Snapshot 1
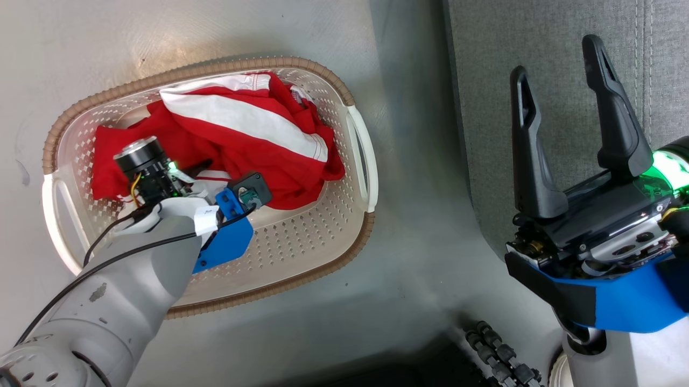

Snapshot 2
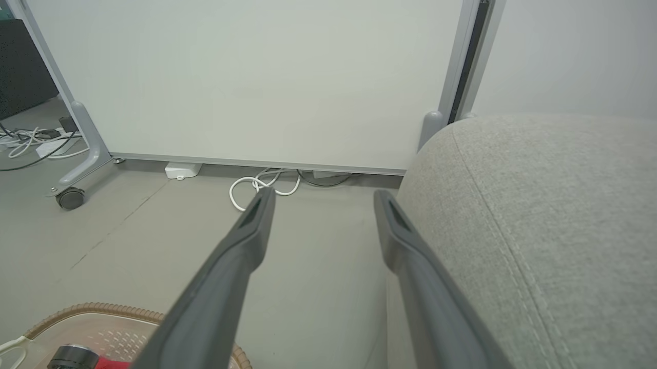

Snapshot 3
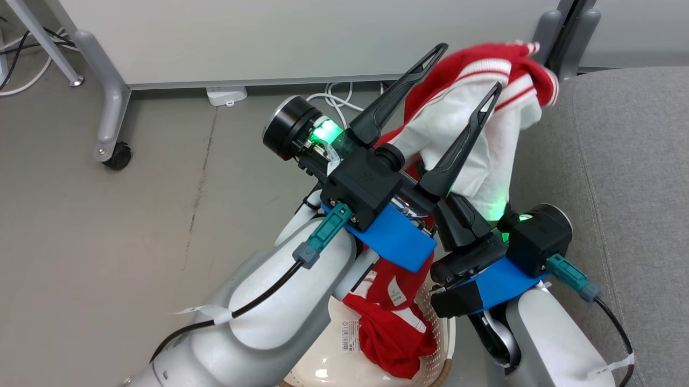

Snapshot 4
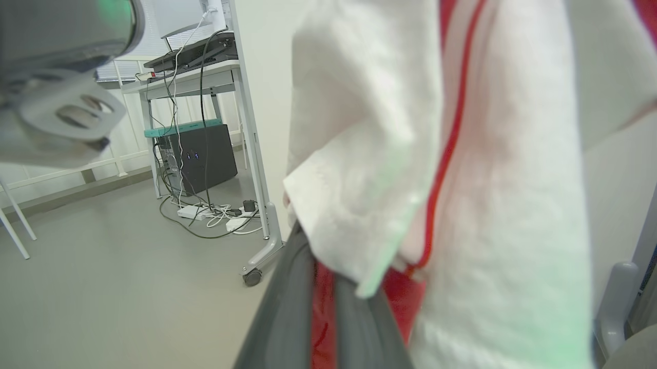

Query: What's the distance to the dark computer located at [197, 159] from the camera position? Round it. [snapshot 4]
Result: Roughly 191 centimeters
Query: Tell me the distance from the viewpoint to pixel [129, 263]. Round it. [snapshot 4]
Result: Roughly 112 centimeters
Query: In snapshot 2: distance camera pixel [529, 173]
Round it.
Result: Roughly 18 centimeters
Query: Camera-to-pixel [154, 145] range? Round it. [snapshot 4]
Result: Roughly 183 centimeters
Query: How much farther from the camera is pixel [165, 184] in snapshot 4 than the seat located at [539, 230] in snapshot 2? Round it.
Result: 177 centimeters
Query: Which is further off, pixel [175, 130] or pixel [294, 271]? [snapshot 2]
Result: Pixel [175, 130]
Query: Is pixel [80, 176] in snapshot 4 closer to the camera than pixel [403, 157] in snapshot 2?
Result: No
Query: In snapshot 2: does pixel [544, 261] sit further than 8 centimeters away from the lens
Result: Yes
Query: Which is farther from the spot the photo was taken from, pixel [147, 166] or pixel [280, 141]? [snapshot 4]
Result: Pixel [147, 166]
